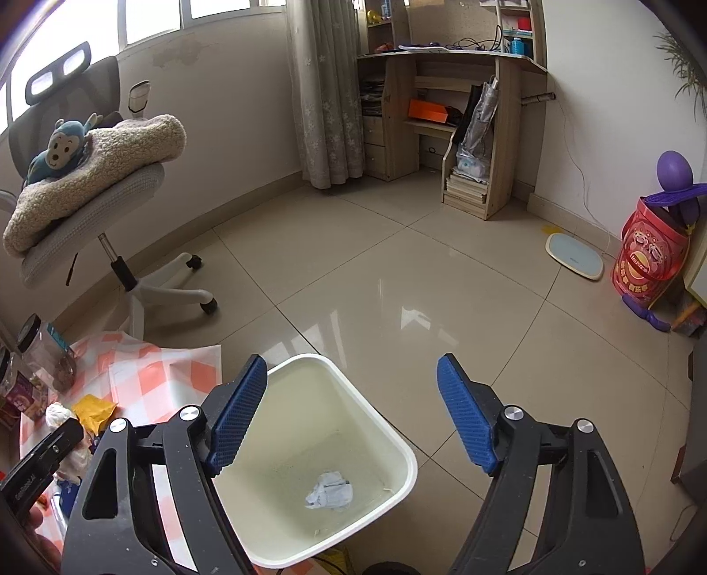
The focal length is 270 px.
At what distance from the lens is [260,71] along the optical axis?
96.4cm

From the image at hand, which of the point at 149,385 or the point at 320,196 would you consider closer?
the point at 149,385

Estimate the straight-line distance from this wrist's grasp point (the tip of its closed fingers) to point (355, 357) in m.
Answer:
0.535

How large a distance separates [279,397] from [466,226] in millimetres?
970

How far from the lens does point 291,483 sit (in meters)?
0.412

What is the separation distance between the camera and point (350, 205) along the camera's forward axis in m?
1.219

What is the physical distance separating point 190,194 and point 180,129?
0.747 m

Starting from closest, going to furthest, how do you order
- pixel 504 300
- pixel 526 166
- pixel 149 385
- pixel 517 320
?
pixel 149 385, pixel 517 320, pixel 504 300, pixel 526 166

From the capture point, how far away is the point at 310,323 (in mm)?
738

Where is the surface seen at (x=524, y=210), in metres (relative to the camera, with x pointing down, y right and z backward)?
(-0.384, 0.829, -1.099)

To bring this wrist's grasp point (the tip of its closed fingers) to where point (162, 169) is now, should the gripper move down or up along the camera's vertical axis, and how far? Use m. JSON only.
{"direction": "up", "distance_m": 0.326}

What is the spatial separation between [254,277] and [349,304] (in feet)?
1.200

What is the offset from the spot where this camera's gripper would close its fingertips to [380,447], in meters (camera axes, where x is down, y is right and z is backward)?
(0.184, 0.036, -0.204)

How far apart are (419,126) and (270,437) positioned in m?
1.477

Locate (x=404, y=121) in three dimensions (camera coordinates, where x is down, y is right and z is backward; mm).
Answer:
(-889, 269, -1231)

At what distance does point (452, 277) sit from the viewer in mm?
815

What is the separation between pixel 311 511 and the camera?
1.218 ft

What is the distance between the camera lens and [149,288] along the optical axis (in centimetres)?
69.7

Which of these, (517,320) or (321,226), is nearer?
(517,320)

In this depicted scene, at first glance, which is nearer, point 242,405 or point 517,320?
point 242,405

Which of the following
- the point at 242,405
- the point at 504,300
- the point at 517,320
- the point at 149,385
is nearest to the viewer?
the point at 242,405

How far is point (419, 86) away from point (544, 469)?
1.654 m

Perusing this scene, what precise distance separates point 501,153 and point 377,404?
1.002m

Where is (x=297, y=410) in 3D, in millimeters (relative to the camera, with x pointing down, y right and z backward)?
(184, -86, -382)

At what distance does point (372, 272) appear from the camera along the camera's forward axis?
86.7cm

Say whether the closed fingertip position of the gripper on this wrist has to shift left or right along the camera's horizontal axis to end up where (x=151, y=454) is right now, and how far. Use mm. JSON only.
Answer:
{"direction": "left", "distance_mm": 63}

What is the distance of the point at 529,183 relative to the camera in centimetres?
105.7
